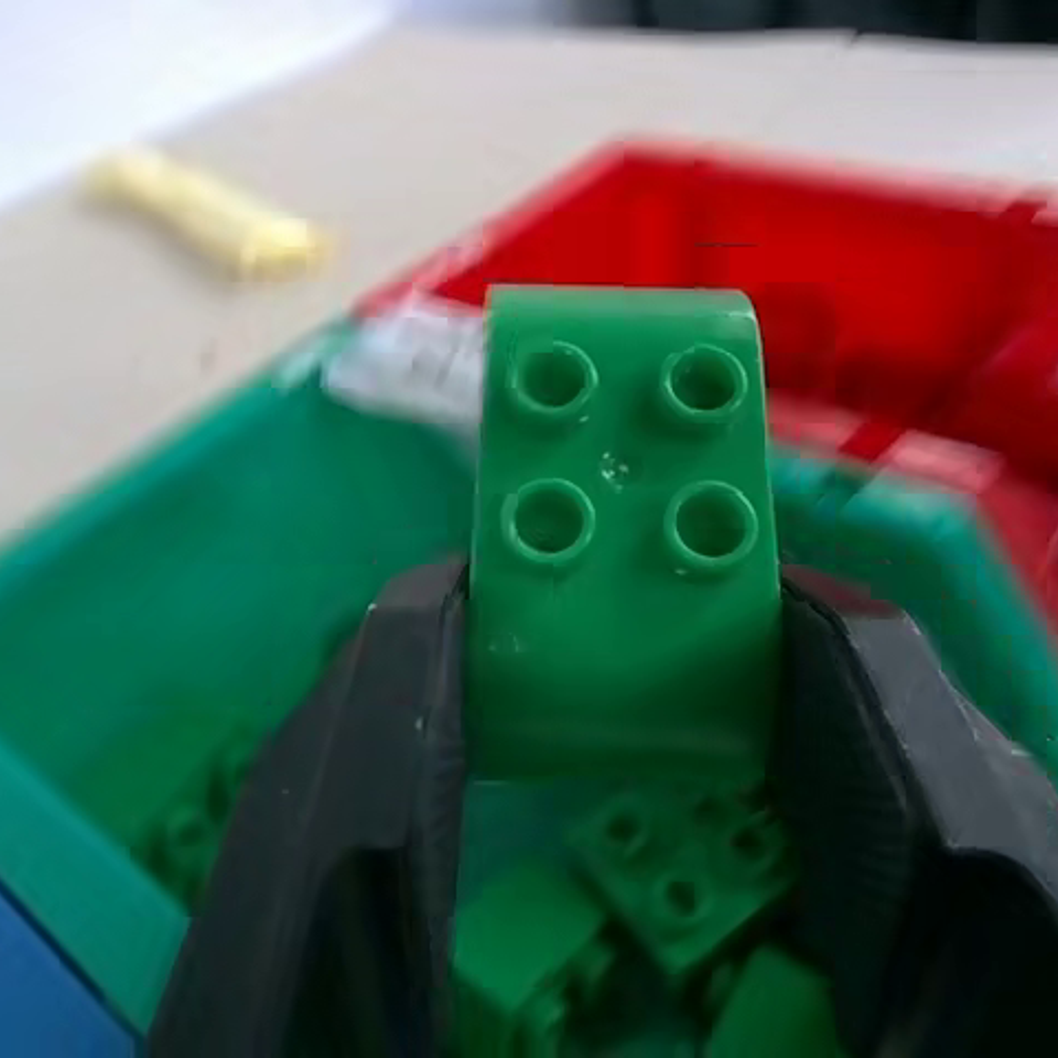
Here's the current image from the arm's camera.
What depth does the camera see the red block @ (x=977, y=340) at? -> About 8.9 in from the camera.
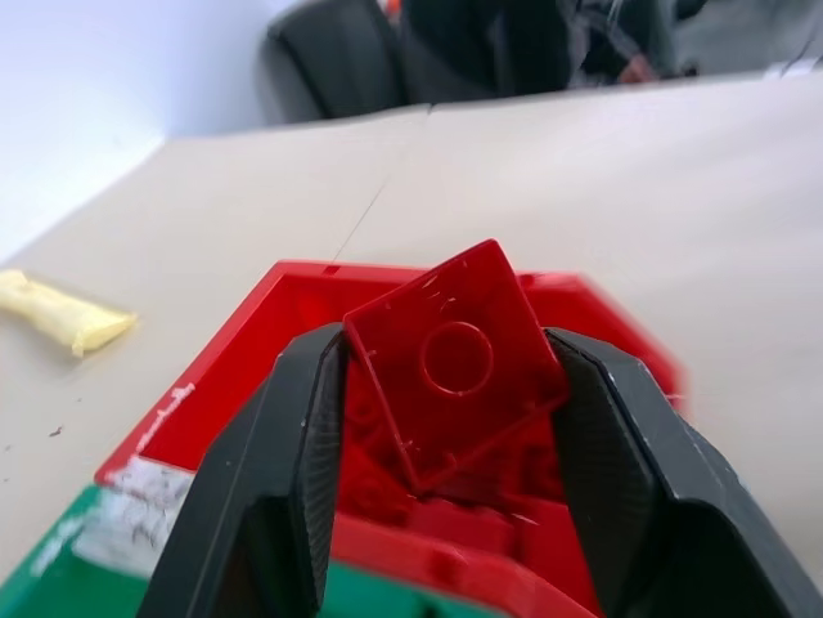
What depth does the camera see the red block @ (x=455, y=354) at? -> About 3.6 in from the camera.
